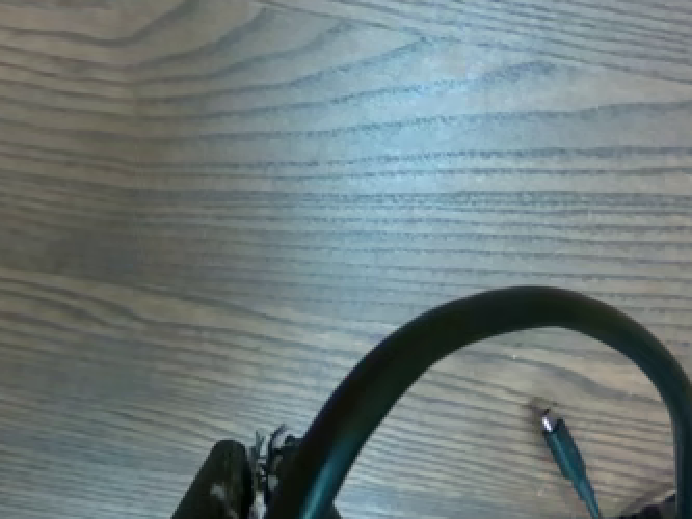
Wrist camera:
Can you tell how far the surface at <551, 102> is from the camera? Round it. 0.29m or so.
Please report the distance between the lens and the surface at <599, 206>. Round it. Maybe 0.30m.
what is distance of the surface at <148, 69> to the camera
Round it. The depth is 0.26m.
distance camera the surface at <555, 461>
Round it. The surface at <555, 461> sits about 0.31m away.
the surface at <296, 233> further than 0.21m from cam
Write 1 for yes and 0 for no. 1
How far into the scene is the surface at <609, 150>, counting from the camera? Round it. That's 0.29m.
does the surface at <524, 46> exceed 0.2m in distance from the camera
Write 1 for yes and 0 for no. 1
